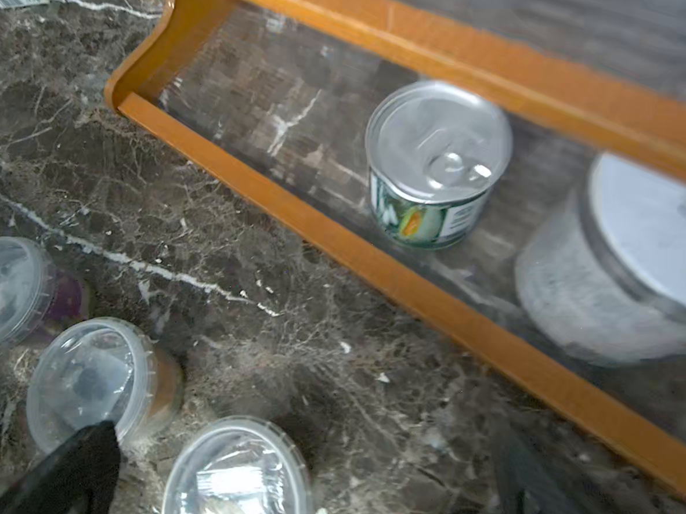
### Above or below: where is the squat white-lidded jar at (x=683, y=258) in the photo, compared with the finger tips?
above

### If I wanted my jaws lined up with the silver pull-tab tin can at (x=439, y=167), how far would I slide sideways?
right: 7.2 cm

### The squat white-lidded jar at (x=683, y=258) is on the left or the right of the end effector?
right

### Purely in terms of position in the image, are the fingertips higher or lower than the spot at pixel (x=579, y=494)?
higher

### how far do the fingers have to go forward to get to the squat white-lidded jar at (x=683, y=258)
~5.1 cm

